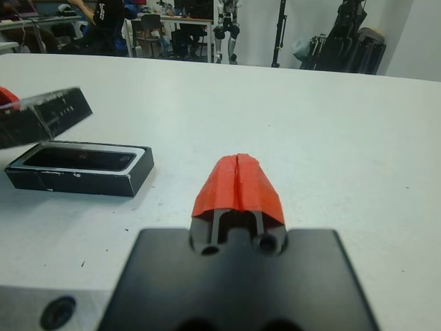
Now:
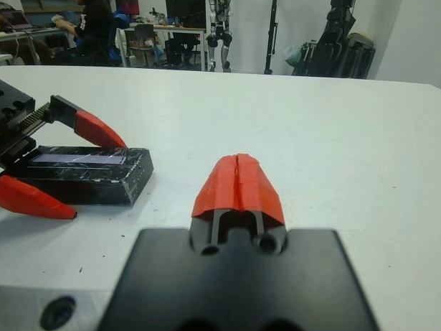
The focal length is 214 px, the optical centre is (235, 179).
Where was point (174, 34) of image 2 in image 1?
[181, 25]
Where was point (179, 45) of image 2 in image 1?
[186, 36]
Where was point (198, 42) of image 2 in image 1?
[205, 34]
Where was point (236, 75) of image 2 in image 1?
[243, 68]
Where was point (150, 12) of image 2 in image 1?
[158, 2]
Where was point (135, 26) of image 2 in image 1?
[142, 17]
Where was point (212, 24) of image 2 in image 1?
[220, 15]
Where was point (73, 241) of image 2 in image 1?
[75, 234]
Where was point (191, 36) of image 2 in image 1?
[197, 28]
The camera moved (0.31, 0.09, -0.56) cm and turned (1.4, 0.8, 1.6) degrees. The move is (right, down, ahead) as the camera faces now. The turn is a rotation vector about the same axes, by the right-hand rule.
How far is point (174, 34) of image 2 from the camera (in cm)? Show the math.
In image 1: (181, 25)
Lens distortion: small
Corrected for the turn = (181, 25) rotated by (-1.4, -0.8, -1.6) degrees = (175, 34)
Disparity in x = 175 - 174 = 1 px, too small to triangulate
Depth ≈ 303.4 cm
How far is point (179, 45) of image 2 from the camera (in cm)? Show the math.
In image 1: (186, 36)
Lens distortion: small
Corrected for the turn = (186, 36) rotated by (-1.4, -0.8, -1.6) degrees = (180, 44)
Disparity in x = 180 - 179 = 1 px, too small to triangulate
Depth ≈ 310.1 cm
